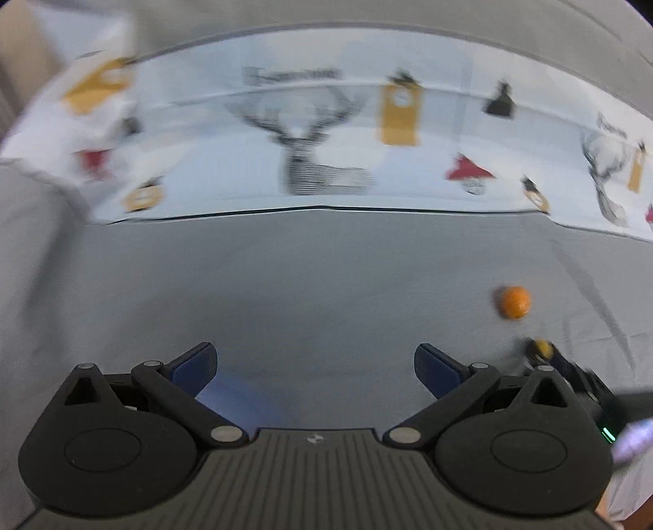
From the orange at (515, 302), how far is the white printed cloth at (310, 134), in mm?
approximately 363 millimeters
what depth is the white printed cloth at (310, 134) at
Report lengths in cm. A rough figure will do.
approximately 42 centimeters
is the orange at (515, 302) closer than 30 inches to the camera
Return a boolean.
true
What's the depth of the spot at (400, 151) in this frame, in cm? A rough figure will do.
approximately 42 centimeters
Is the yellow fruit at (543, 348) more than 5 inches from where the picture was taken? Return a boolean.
true
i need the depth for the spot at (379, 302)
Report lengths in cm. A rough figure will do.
approximately 32 centimeters
